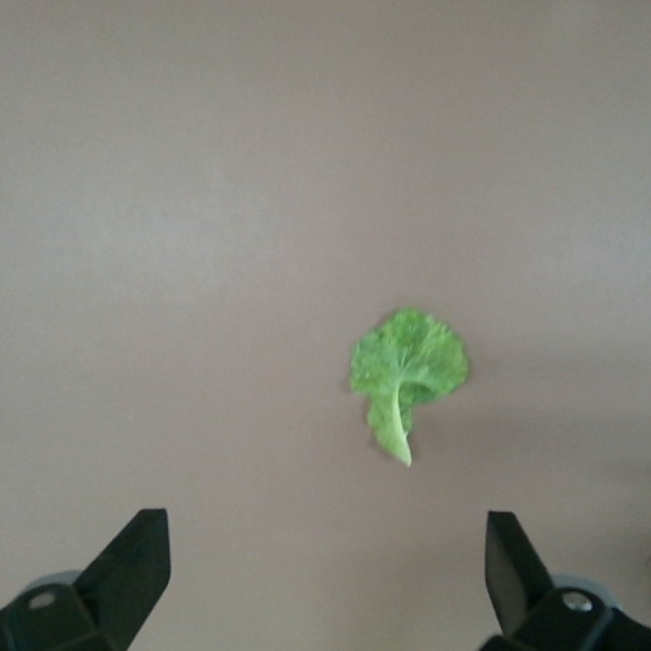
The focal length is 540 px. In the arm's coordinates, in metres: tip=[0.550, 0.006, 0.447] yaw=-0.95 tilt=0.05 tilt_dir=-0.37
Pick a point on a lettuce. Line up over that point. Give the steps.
Lettuce: pixel (404, 372)
Spot straight below the gripper: (336, 369)
Error right in the picture ≈ 0.076 m
Error up in the picture ≈ -0.003 m
Picture right, in the arm's axes = (cos(yaw), sin(yaw)) = (cos(-0.95), sin(-0.95)) = (0.582, -0.813)
Picture up, in the arm's axes = (-sin(yaw), cos(yaw)) = (0.813, 0.582)
Move = error right * picture right + error up * picture up = 0.076 * (0.582, -0.813) + (-0.003) * (0.813, 0.582) = (0.042, -0.064) m
New position = tip + move = (0.550, 0.006) + (0.042, -0.064) = (0.592, -0.058) m
Length of the move = sqrt(0.042^2 + (-0.064)^2) = 0.077 m
Lined up to begin with (within 0.02 m)? 0.077 >= 0.02, so no
